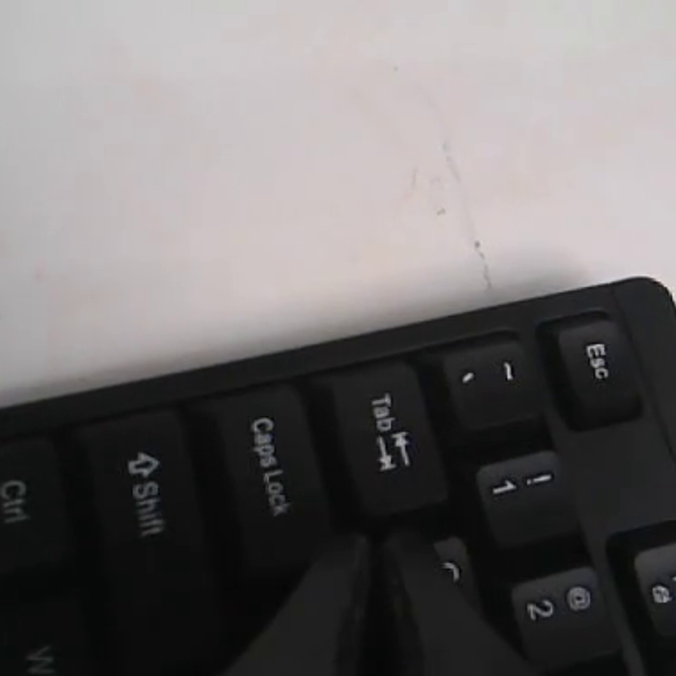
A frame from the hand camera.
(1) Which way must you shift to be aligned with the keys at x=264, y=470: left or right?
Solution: left
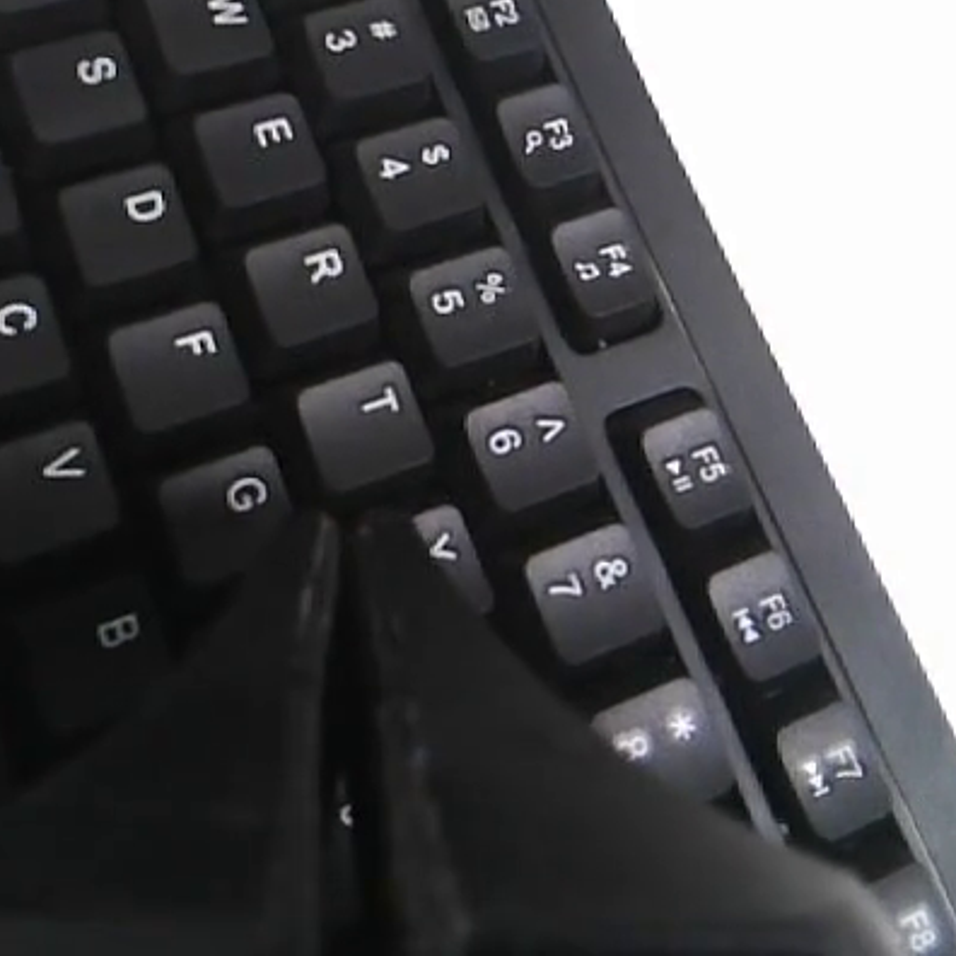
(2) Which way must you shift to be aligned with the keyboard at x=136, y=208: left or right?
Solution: left
